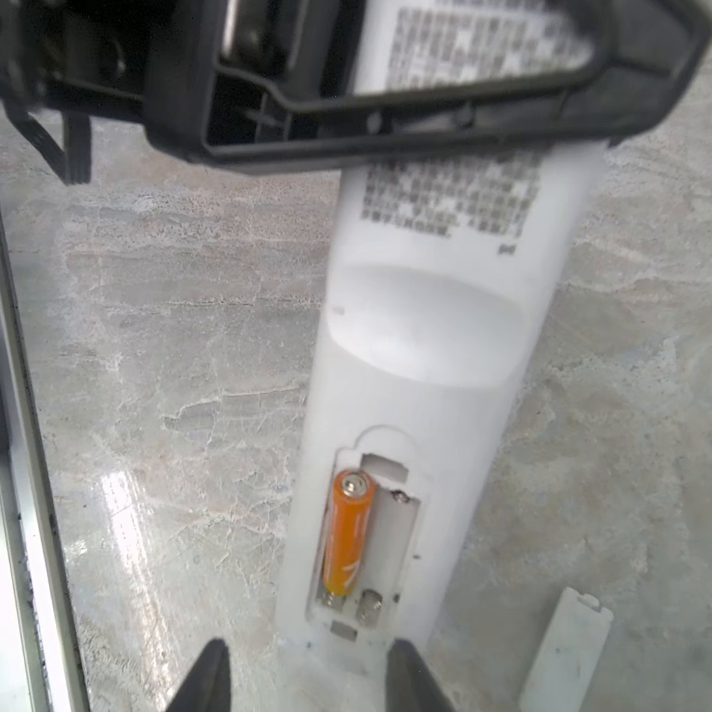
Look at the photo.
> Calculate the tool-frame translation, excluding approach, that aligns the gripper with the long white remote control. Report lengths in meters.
Right: 0.029 m / up: 0.055 m
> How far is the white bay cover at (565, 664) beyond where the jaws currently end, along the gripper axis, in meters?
0.084 m
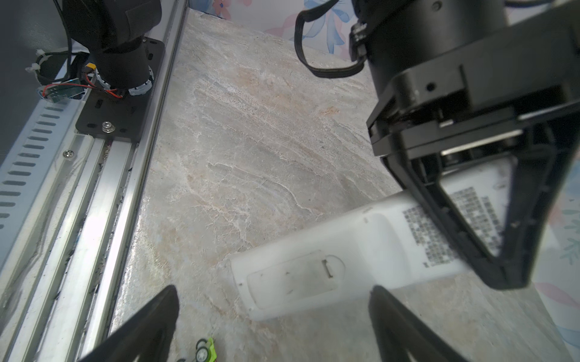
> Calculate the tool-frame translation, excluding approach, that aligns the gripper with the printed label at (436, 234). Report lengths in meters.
Right: 0.088 m / up: 0.015 m
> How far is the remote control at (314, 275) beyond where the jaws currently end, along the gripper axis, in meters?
0.027 m
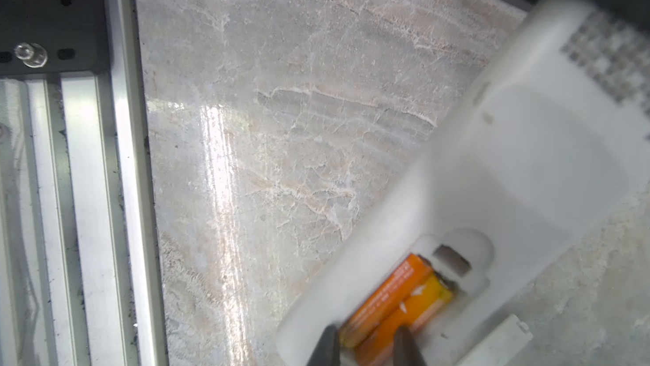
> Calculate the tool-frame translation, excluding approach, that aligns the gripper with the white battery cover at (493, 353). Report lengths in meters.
Right: 0.095 m / down: 0.120 m
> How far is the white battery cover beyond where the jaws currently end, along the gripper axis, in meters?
0.075 m
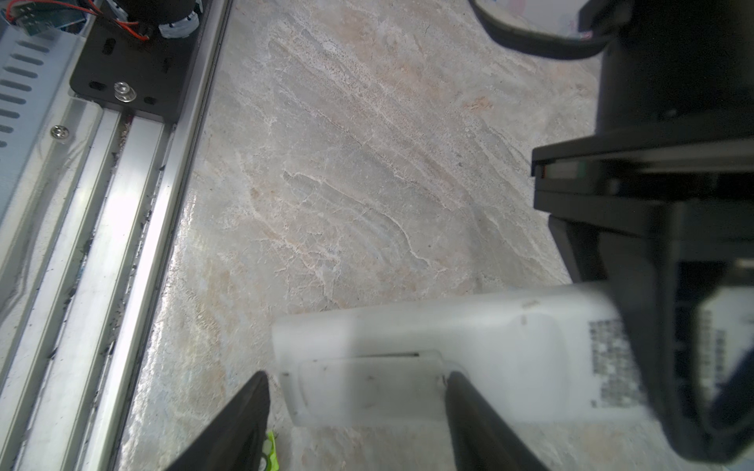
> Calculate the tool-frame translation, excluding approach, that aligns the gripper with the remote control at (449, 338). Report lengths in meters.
Right: 0.036 m / up: 0.010 m
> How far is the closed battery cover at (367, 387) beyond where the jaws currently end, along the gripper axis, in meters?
0.006 m
